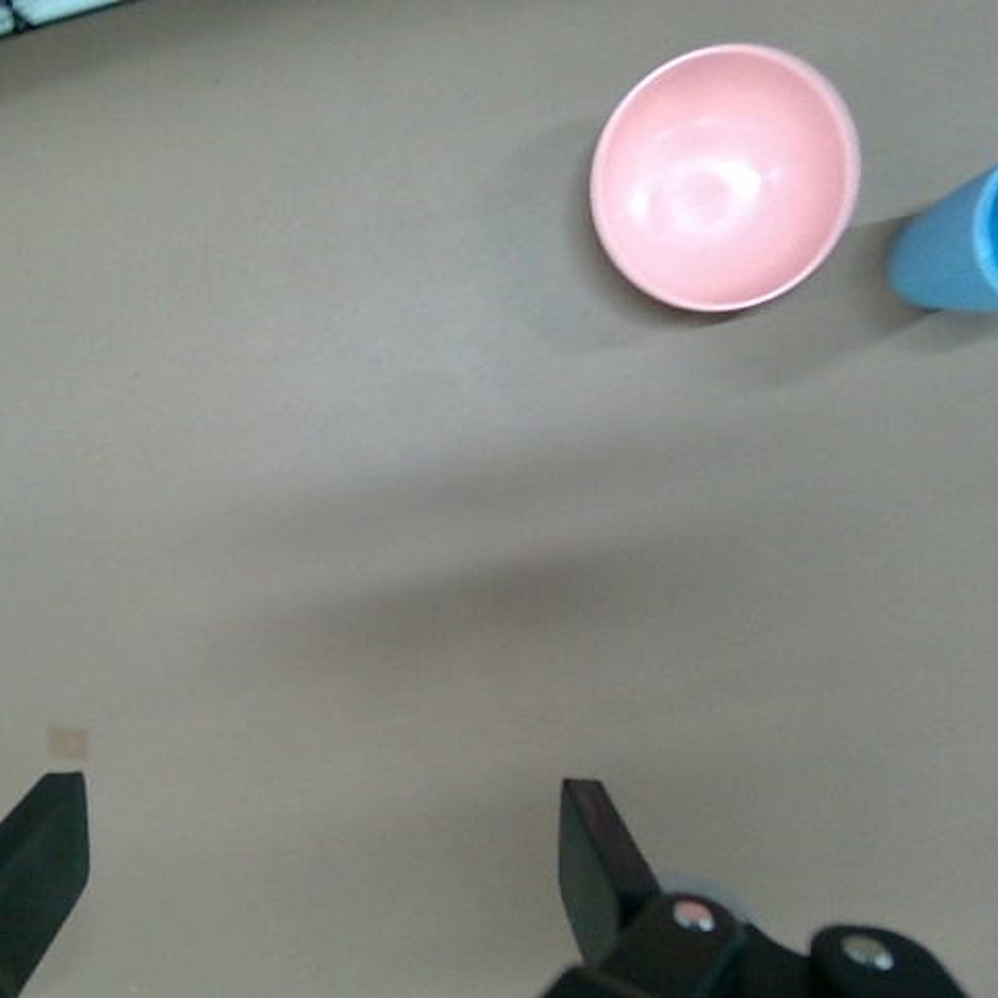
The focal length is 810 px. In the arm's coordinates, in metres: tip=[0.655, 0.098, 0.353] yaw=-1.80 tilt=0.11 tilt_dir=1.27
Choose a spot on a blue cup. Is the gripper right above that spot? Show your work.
Blue cup: at (967, 254)
Spot straight below the gripper: (420, 535)
Offset right in the picture: about 0.267 m
Offset up in the picture: about 0.152 m
Picture right, in the arm's axes = (cos(yaw), sin(yaw)) = (cos(-1.80), sin(-1.80)) = (-0.227, -0.974)
Picture up, in the arm's axes = (-sin(yaw), cos(yaw)) = (0.974, -0.227)
Move = offset right * picture right + offset up * picture up = 0.267 * (-0.227, -0.974) + 0.152 * (0.974, -0.227) = (0.087, -0.295) m
New position = tip + move = (0.655, 0.098) + (0.087, -0.295) = (0.742, -0.197) m
Distance to move = sqrt(0.087^2 + (-0.295)^2) = 0.308 m
Lined up (within 0.02 m)? 0.308 >= 0.02, so no
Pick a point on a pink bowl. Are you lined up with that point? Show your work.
Pink bowl: at (726, 156)
Spot straight below the gripper: (420, 535)
Offset right in the picture: about 0.175 m
Offset up in the picture: about 0.222 m
Picture right, in the arm's axes = (cos(yaw), sin(yaw)) = (cos(-1.80), sin(-1.80)) = (-0.227, -0.974)
Picture up, in the arm's axes = (-sin(yaw), cos(yaw)) = (0.974, -0.227)
Move = offset right * picture right + offset up * picture up = 0.175 * (-0.227, -0.974) + 0.222 * (0.974, -0.227) = (0.177, -0.221) m
New position = tip + move = (0.655, 0.098) + (0.177, -0.221) = (0.832, -0.123) m
Distance to move = sqrt(0.177^2 + (-0.221)^2) = 0.283 m
Lined up (within 0.02 m)? 0.283 >= 0.02, so no
